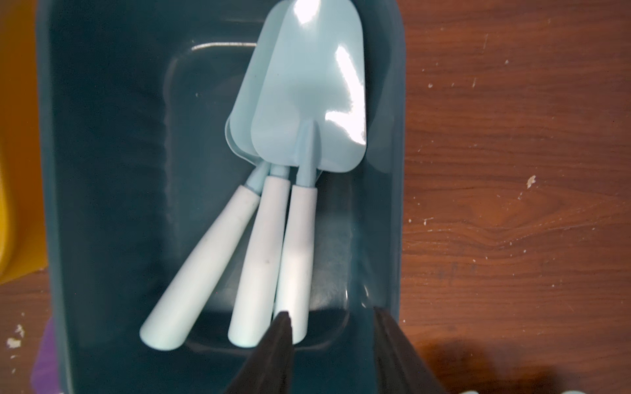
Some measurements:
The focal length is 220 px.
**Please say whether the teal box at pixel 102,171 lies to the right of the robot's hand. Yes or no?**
No

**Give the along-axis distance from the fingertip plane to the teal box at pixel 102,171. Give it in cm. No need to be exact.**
Roughly 6 cm.

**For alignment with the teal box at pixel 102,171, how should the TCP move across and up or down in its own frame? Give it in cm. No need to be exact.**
Left: 13 cm, then up: 4 cm.

